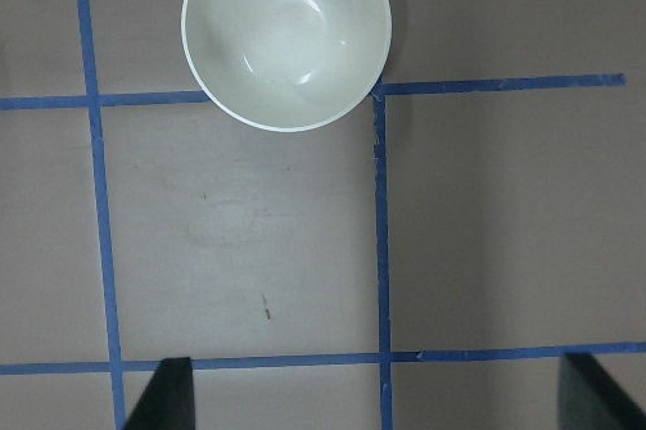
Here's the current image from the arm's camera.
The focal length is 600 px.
The bowl at pixel (x=287, y=10) on the left side of the tool?
Yes.
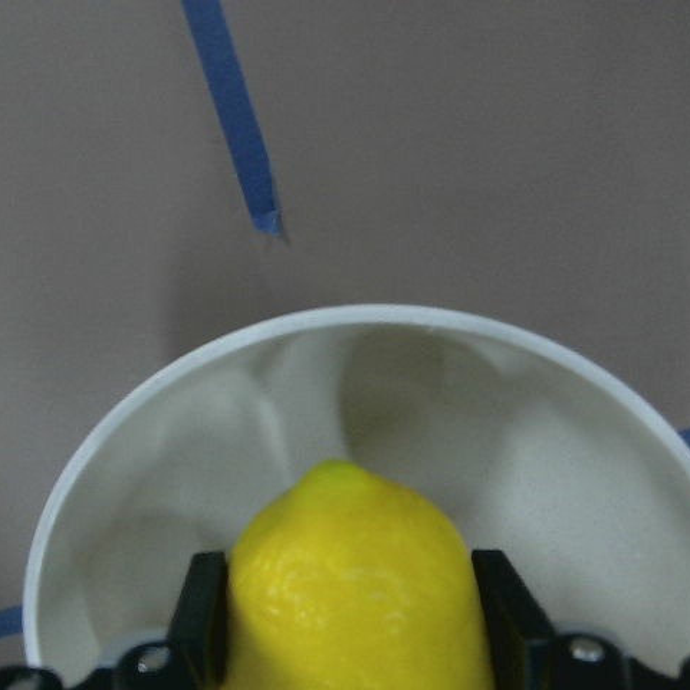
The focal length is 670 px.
The bowl at pixel (x=551, y=466) on the left side of the tool?
No.
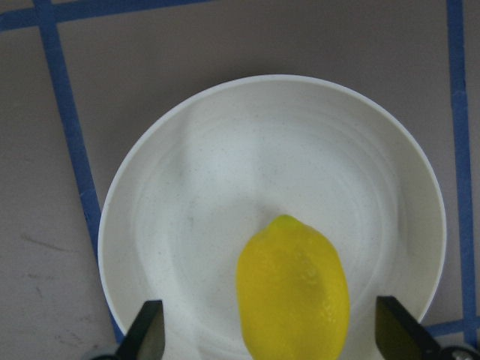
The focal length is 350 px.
The lemon at pixel (x=292, y=292) on the left side of the tool?
No.
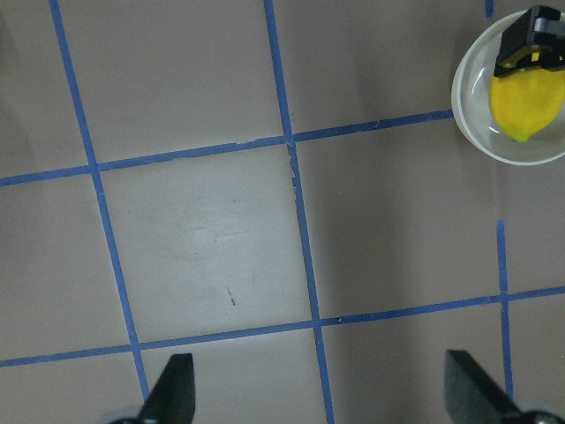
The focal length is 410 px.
The lemon at pixel (x=526, y=99) on the left side of the tool?
No.
